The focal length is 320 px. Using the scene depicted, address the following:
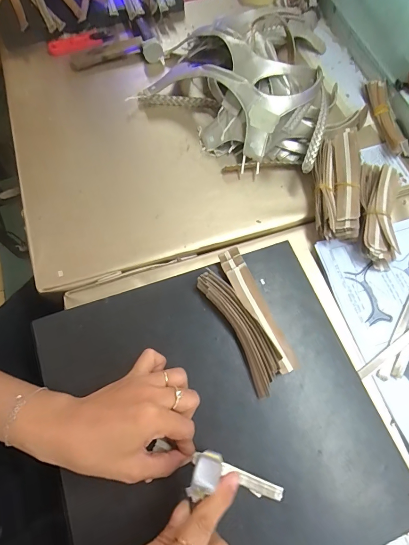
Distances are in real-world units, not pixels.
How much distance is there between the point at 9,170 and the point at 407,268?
910 millimetres

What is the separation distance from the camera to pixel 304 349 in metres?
0.344

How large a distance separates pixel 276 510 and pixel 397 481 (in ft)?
0.387

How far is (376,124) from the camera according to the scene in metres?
0.496

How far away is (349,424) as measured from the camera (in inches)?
12.58

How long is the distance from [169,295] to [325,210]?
0.212m

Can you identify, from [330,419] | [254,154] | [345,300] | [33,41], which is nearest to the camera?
[330,419]

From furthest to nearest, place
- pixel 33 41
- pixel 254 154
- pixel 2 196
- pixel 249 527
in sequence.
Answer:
pixel 2 196, pixel 33 41, pixel 254 154, pixel 249 527

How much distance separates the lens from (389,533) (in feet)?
0.942

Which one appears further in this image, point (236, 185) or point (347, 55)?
point (347, 55)

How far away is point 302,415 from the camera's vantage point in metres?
0.320

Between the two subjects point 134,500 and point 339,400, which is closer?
point 134,500

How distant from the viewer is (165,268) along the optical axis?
402 mm

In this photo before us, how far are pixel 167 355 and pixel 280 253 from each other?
0.176 meters

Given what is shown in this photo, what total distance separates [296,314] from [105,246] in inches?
9.50

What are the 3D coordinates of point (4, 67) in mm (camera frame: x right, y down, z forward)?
(-314, -324, 511)

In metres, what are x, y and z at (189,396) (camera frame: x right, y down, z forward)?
(-0.013, 0.111, 0.288)

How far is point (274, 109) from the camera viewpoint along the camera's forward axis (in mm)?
415

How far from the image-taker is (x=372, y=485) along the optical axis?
11.82 inches

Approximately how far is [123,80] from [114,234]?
0.274 m

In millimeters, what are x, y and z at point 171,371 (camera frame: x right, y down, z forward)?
(-31, 93, 306)

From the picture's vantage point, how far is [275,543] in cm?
28.0

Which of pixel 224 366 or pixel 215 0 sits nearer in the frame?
pixel 224 366
